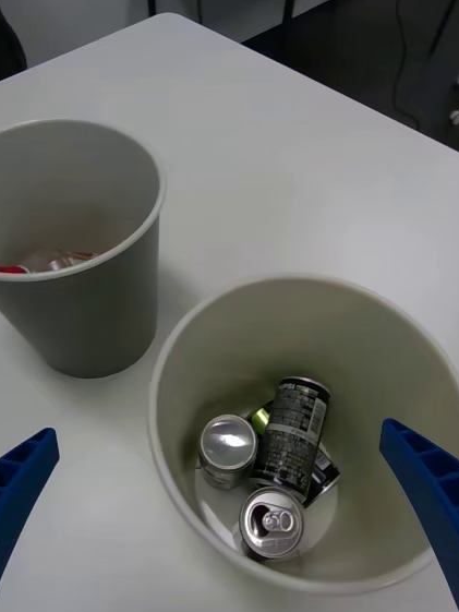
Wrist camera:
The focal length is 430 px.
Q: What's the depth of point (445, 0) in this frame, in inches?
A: Roughly 135.6in.
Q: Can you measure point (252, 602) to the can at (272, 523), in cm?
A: Roughly 11.8cm in a straight line.
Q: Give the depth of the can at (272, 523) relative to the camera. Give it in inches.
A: Around 13.3in.
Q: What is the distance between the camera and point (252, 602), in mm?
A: Approximately 392mm.
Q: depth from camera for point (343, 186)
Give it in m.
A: 0.748m or so.
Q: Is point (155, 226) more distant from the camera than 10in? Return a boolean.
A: true
